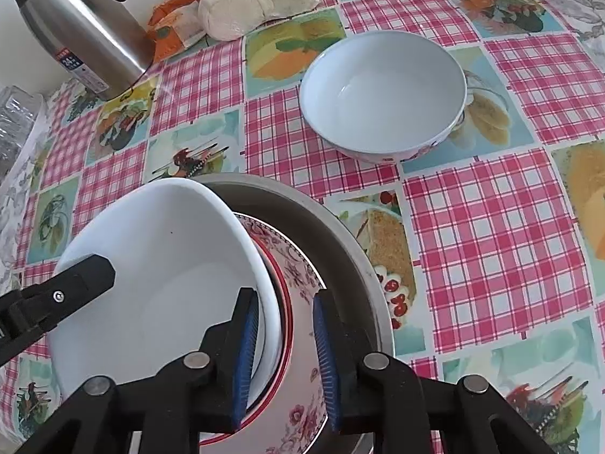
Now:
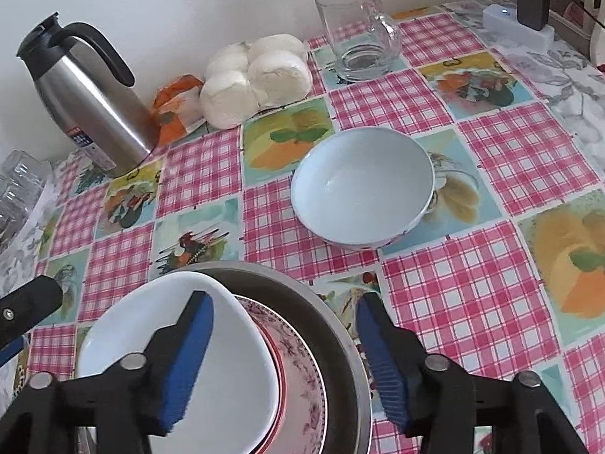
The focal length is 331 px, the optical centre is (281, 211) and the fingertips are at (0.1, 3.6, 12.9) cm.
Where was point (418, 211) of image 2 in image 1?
[448, 123]
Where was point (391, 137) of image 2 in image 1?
[414, 41]
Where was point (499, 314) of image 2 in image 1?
[532, 251]
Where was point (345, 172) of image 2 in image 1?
[363, 76]
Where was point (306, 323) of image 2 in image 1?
[317, 246]
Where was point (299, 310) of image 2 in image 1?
[308, 231]
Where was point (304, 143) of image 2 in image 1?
[314, 51]
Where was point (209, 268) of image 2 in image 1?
[206, 182]
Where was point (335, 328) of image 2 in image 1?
[352, 252]
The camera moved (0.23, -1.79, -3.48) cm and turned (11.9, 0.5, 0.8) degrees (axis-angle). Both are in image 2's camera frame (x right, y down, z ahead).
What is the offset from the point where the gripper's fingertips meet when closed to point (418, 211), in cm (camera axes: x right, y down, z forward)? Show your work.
In image 1: (448, 123)
Lens distortion: too large to triangulate
Depth ~ 21.7 cm
Right of the camera ~ 9.6 cm
Down from the camera ~ 0.0 cm
Offset = (right, down, depth) - fingertips = (9.6, 0.0, 21.7) - (0.1, 3.6, 12.9) = (9.5, -3.6, 8.8) cm
Between the fingers? no
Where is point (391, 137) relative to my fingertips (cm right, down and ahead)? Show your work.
In image 1: (414, 41)
Lens distortion: too large to triangulate
Depth ~ 26.3 cm
Right of the camera ~ 9.3 cm
Down from the camera ~ -6.2 cm
Offset = (right, down, depth) - fingertips = (9.3, -6.2, 26.3) - (0.1, 3.6, 12.9) = (9.2, -9.8, 13.4) cm
Between the fingers? no
